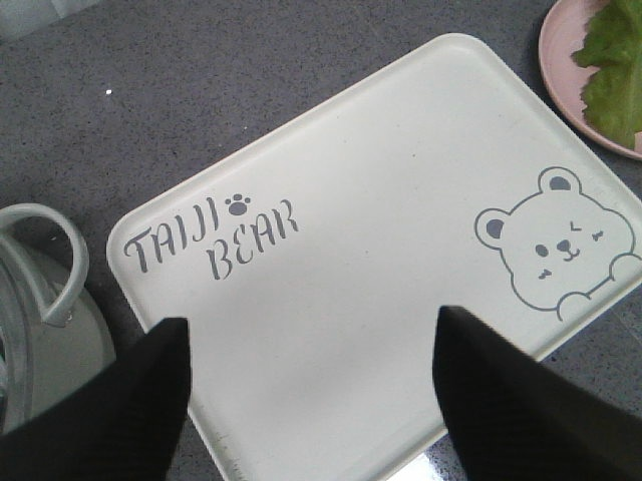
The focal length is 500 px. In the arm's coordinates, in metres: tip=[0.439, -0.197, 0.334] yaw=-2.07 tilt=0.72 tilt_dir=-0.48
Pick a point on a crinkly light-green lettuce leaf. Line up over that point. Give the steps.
Crinkly light-green lettuce leaf: pixel (612, 94)
Where the gripper would land: (304, 379)
Error right in the picture ≈ 0.262 m
Error up in the picture ≈ 0.234 m
Picture right, in the arm's axes = (cos(yaw), sin(yaw)) = (cos(-2.07), sin(-2.07)) = (-0.479, -0.878)
Picture up, in the arm's axes = (-sin(yaw), cos(yaw)) = (0.878, -0.479)
Move = error right × picture right + error up × picture up = 0.262 × (-0.479, -0.878) + 0.234 × (0.878, -0.479) = (0.080, -0.342) m
Target = tip + move = (0.439, -0.197) + (0.080, -0.342) = (0.519, -0.539) m
Distance to move = √(0.080² + (-0.342)²) = 0.351 m
Already lined up (within 0.02 m)? 0.351 ≥ 0.02, so no
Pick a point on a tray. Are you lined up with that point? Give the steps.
Tray: pixel (431, 187)
Where the gripper would land: (304, 379)
Error right in the picture ≈ 0.104 m
Error up in the picture ≈ 0.152 m
Picture right, in the arm's axes = (cos(yaw), sin(yaw)) = (cos(-2.07), sin(-2.07)) = (-0.479, -0.878)
Picture up, in the arm's axes = (-sin(yaw), cos(yaw)) = (0.878, -0.479)
Move = error right × picture right + error up × picture up = 0.104 × (-0.479, -0.878) + 0.152 × (0.878, -0.479) = (0.084, -0.164) m
Target = tip + move = (0.439, -0.197) + (0.084, -0.164) = (0.523, -0.361) m
Distance to move = √(0.084² + (-0.164)²) = 0.184 m
Lined up (within 0.02 m)? 0.184 ≥ 0.02, so no
